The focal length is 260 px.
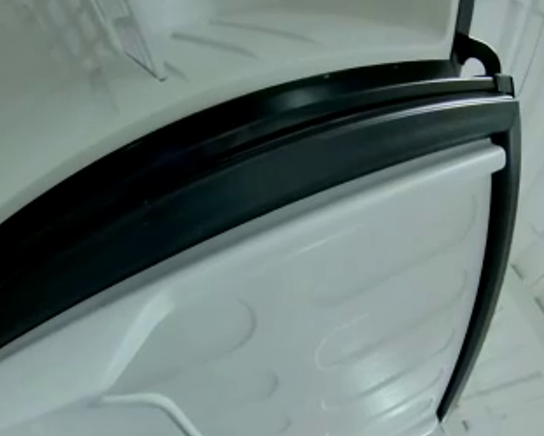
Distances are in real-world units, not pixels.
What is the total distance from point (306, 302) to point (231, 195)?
0.255 feet

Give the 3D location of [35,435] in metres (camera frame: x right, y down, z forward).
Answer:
(-0.150, 0.131, 0.086)

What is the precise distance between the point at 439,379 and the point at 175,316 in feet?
1.009

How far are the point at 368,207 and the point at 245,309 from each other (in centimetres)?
7.9

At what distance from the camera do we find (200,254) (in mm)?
112

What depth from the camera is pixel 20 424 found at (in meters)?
0.045

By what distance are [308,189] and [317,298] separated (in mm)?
65

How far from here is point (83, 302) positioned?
99 millimetres

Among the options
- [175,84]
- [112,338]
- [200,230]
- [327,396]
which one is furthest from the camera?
[327,396]

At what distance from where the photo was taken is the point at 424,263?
181mm

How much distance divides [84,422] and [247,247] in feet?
0.519

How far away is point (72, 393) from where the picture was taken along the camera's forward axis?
2.15 inches

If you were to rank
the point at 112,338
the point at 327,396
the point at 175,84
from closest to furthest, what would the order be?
the point at 112,338, the point at 175,84, the point at 327,396

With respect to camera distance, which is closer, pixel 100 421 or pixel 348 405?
pixel 100 421

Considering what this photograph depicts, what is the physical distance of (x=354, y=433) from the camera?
225 millimetres

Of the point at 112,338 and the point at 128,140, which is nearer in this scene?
the point at 112,338

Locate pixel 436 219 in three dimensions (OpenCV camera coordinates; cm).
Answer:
(10.4, -0.4, 17.0)

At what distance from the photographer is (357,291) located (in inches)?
6.43

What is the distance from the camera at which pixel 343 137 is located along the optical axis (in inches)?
4.87

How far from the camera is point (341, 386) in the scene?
18.8cm

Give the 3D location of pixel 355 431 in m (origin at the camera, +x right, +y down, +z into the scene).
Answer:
(0.105, 0.213, 0.225)

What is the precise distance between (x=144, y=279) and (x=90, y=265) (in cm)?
2.5

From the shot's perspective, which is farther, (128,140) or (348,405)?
(348,405)
